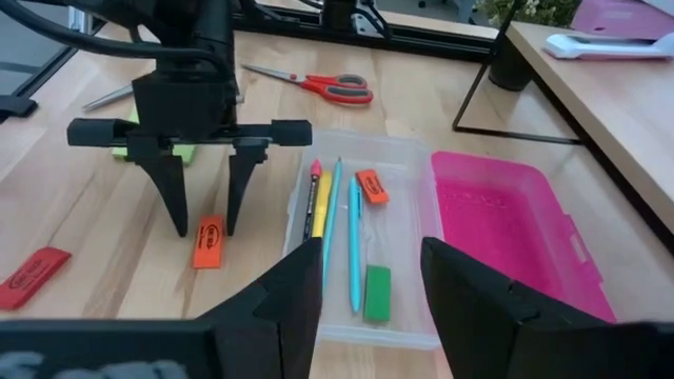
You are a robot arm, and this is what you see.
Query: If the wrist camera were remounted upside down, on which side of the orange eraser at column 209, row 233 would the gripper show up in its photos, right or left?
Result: left
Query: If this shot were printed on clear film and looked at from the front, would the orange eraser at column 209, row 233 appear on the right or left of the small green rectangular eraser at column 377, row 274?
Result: left
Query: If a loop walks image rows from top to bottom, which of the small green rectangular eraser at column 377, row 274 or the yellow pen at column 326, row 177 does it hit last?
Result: the small green rectangular eraser
